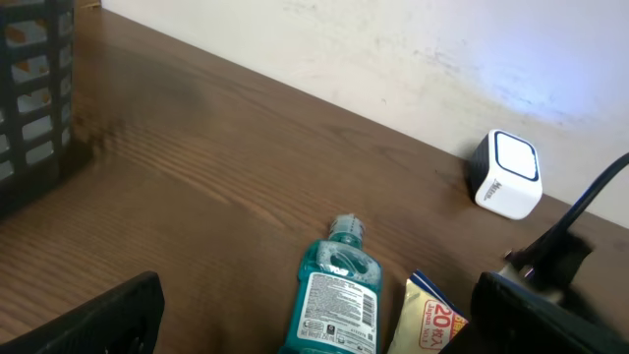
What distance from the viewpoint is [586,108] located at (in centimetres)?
51.5

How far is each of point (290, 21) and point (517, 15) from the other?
357mm

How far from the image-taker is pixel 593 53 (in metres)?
0.47

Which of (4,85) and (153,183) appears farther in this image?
(153,183)

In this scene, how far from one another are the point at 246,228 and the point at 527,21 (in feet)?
1.66

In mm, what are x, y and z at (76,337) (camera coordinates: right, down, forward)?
(-50, 33, 66)

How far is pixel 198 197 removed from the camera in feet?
1.04

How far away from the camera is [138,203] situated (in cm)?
28.9

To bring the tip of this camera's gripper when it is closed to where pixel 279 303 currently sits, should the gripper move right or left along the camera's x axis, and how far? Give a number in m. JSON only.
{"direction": "left", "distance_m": 0.030}

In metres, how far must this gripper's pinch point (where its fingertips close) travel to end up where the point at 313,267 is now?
0.17

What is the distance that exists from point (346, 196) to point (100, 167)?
10.41 inches

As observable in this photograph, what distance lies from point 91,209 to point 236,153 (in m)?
0.16

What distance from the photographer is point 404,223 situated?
39.5cm

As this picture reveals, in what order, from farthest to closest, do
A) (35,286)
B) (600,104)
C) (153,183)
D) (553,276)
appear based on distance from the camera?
(600,104) > (153,183) > (35,286) > (553,276)

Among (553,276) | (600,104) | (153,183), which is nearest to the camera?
(553,276)

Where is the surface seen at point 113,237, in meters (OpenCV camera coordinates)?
(-0.164, 0.048, 0.256)

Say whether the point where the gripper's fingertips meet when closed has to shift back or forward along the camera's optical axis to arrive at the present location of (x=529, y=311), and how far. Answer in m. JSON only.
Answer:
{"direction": "back", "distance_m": 0.026}

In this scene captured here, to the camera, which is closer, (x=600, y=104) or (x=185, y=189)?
(x=185, y=189)

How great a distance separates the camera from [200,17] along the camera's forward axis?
1.917 ft

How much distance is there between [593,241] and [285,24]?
635 mm

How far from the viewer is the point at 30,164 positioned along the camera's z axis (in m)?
0.23

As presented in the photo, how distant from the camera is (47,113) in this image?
22.4cm

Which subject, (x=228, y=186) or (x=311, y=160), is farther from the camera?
(x=311, y=160)

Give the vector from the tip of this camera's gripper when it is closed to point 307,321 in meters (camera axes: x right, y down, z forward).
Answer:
(-0.006, 0.065, 0.124)

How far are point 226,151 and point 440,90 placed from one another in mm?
384

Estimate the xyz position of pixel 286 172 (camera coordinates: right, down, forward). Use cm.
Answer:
(-3.8, -0.6, 39.6)

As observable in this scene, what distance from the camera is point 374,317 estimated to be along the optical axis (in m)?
0.24
